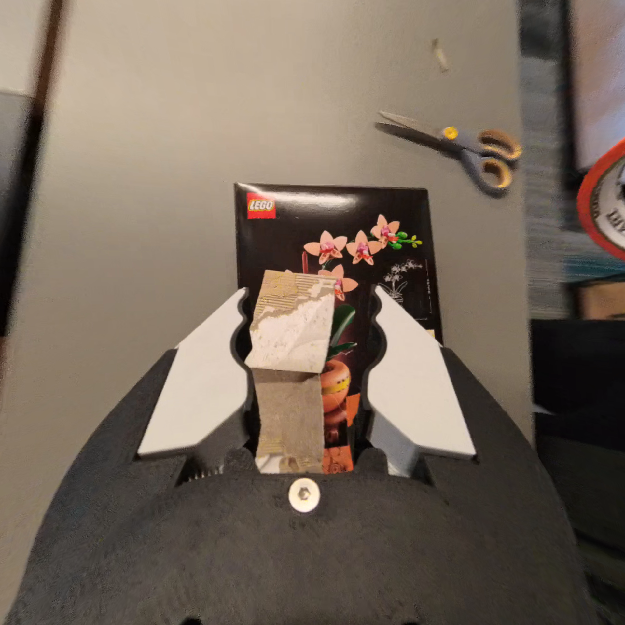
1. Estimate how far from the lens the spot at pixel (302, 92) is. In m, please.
0.328
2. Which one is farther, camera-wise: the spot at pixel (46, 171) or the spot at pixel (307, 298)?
spot at pixel (46, 171)
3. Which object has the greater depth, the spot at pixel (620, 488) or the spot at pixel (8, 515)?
spot at pixel (620, 488)
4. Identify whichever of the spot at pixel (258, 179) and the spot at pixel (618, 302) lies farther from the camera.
spot at pixel (618, 302)
